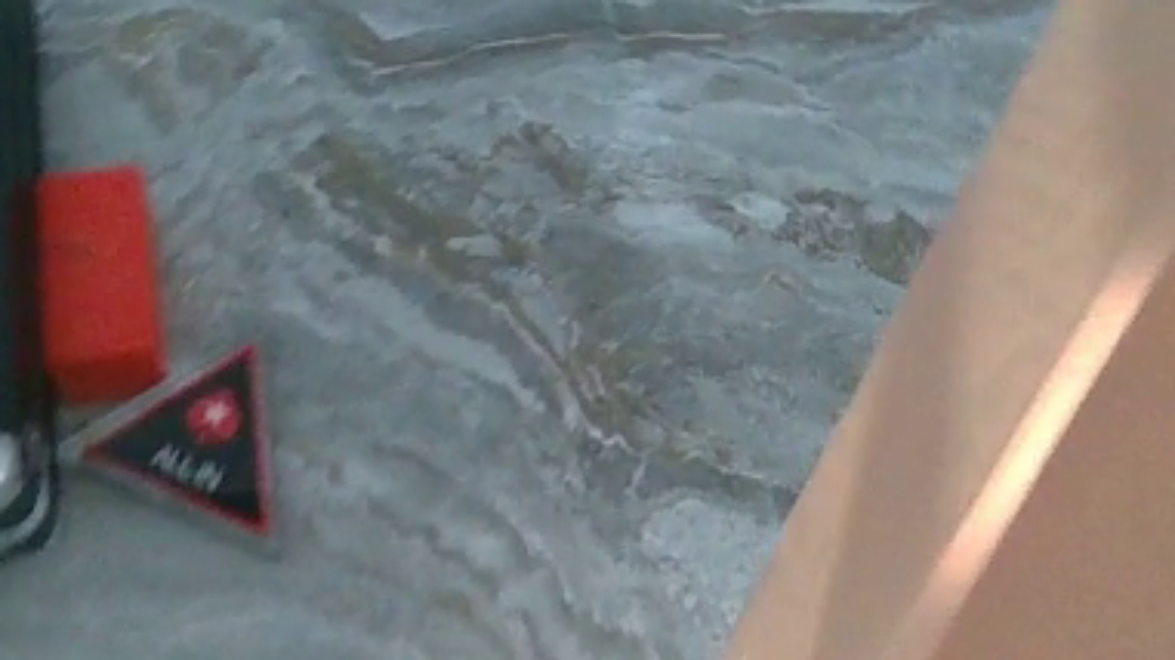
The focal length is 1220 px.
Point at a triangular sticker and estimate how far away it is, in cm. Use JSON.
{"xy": [186, 445], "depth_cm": 34.0}
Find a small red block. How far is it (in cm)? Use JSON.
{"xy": [97, 251], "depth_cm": 33.5}
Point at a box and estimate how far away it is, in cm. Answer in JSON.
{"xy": [1071, 646], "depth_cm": 18.2}
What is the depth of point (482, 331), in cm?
36.7
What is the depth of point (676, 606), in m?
0.340
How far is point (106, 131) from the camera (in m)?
0.385
